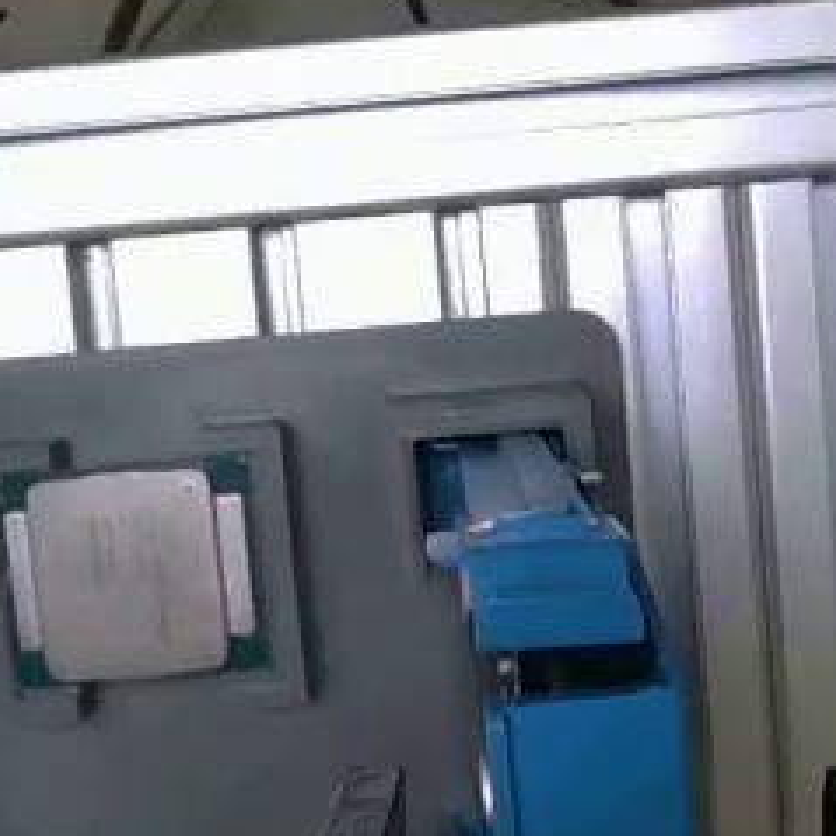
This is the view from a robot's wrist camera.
- How wide does the small silver chip at (127, 571) measure in inches?
- about 1.6 inches
- How far into the scene is the small silver chip at (127, 571), counting from the camera in inches?
- about 10.8 inches
